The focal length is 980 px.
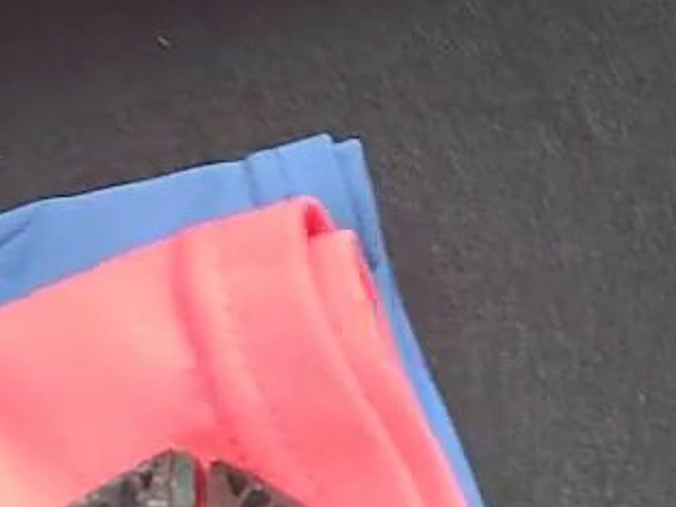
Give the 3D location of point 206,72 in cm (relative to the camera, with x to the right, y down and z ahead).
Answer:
(-3.0, -4.1, 22.4)

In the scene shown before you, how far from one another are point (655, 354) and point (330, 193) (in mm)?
79

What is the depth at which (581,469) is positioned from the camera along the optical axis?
20.8 centimetres

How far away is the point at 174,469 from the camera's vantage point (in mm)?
128

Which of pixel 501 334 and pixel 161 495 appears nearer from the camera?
pixel 161 495

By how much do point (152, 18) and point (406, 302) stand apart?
0.284 ft

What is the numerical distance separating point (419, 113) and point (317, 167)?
3.7 cm

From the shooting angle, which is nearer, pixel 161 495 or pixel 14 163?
pixel 161 495

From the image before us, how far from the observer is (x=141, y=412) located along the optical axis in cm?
15.3

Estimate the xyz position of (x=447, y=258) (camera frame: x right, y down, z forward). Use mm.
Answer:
(24, 1, 219)

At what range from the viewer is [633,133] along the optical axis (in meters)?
0.240

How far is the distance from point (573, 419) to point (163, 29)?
124 millimetres

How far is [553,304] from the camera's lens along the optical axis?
8.68 inches

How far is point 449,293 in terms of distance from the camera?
0.708 feet

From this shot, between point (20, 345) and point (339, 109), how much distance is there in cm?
9.9

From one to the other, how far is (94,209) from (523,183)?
9.7 centimetres

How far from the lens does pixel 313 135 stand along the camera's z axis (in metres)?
0.223

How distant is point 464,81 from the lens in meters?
0.236

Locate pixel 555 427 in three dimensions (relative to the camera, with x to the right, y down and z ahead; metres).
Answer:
(0.045, 0.037, 0.210)

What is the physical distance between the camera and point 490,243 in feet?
0.730
